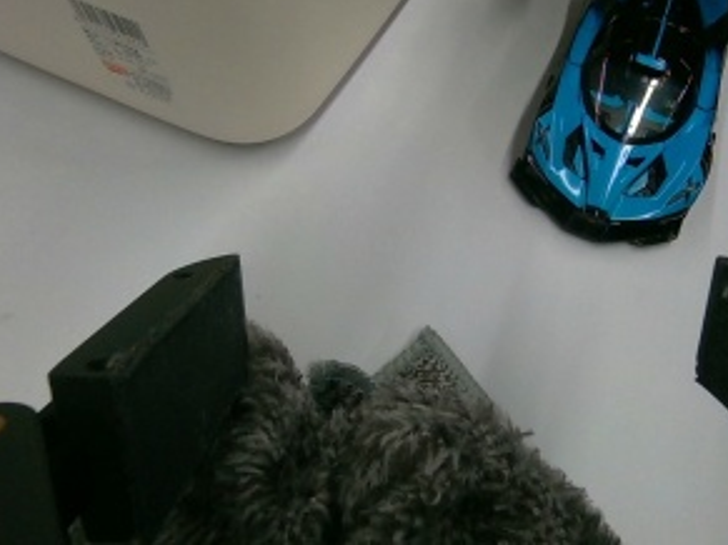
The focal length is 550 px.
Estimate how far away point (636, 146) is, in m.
0.201
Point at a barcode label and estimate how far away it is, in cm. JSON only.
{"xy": [91, 13], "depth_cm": 16.6}
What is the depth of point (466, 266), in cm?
19.9
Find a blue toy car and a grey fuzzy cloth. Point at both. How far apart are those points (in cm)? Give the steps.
Blue toy car: pixel (611, 168), depth ≈ 19.8 cm
Grey fuzzy cloth: pixel (394, 463), depth ≈ 9.1 cm
Gap across the image ≈ 9.8 cm
Depth gap = 19.8 - 9.1 = 10.7 cm
Total distance = √(gap across the image² + depth gap²) = √(9.8² + 10.7²) = 14.5 cm
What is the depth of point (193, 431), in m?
0.074
